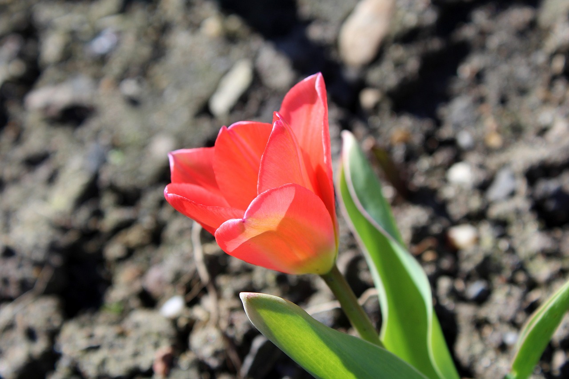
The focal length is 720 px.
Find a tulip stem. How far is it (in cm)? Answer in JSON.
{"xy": [351, 306], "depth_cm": 22.7}
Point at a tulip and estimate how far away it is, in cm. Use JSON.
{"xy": [266, 186], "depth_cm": 19.8}
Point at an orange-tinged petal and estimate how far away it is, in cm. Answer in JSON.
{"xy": [313, 133], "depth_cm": 21.7}
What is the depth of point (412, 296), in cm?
25.8
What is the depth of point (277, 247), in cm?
20.6
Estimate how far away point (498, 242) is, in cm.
33.5
